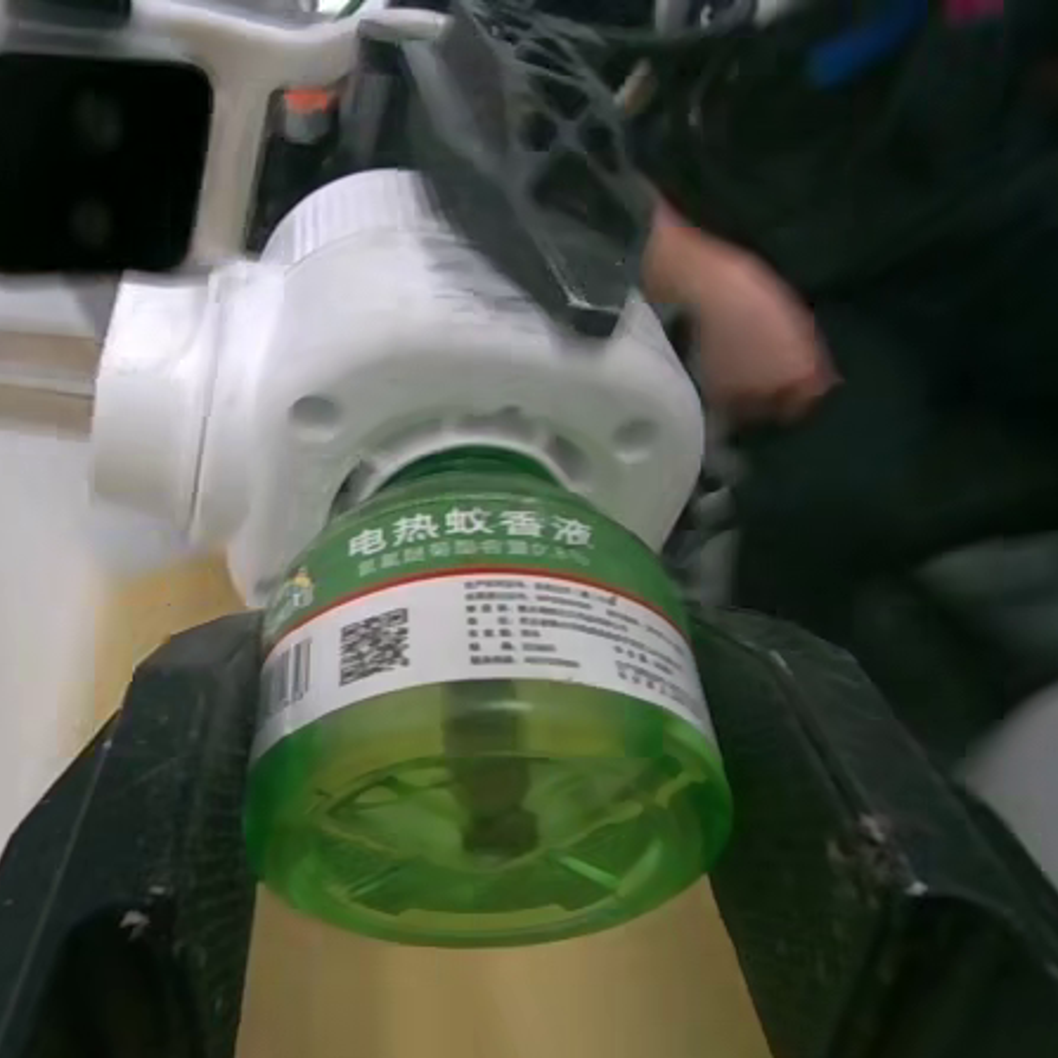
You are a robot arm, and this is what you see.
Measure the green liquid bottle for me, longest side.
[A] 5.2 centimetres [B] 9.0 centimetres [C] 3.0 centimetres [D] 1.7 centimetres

[A] 5.2 centimetres

